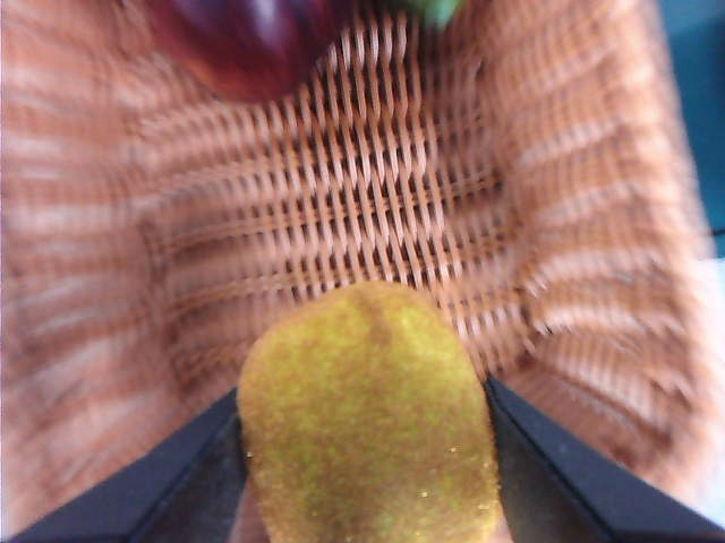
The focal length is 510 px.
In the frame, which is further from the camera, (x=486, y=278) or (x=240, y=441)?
(x=486, y=278)

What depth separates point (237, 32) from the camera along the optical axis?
143mm

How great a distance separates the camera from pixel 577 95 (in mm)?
158

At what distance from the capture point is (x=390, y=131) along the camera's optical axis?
195mm

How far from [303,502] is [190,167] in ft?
0.458

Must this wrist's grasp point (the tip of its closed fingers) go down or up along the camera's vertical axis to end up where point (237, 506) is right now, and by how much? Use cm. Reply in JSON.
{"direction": "down", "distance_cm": 1.9}

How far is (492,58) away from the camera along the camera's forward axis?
18.9cm

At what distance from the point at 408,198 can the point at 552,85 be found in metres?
0.062

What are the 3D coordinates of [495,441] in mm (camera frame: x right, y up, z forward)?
(26, -35, 107)

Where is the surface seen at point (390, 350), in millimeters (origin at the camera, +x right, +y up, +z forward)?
(4, -14, 94)

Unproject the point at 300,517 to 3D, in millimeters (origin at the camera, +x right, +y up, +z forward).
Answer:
(-12, -43, 91)

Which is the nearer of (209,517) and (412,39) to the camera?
(209,517)

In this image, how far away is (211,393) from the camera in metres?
0.190

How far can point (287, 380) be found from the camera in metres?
0.094

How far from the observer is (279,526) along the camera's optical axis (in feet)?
0.307

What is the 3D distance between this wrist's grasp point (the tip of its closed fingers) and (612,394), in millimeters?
82

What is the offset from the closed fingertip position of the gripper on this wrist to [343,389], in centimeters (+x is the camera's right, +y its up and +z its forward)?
(-0.6, 0.9, -3.2)

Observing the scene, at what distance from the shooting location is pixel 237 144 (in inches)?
7.58

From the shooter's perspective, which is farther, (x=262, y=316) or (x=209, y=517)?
(x=262, y=316)

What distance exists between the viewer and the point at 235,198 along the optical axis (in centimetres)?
19.2

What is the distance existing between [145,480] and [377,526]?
39mm

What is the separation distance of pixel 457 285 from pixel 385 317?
101mm

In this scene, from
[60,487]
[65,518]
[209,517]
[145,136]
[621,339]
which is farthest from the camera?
[145,136]

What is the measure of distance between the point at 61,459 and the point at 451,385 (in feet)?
0.367

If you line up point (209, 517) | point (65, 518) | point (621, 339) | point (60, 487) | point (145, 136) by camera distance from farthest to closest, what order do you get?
point (145, 136), point (621, 339), point (60, 487), point (209, 517), point (65, 518)

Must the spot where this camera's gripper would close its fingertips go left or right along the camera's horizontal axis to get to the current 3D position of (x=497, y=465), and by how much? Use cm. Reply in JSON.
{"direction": "right", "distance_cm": 2.5}

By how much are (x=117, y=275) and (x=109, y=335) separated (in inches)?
0.79
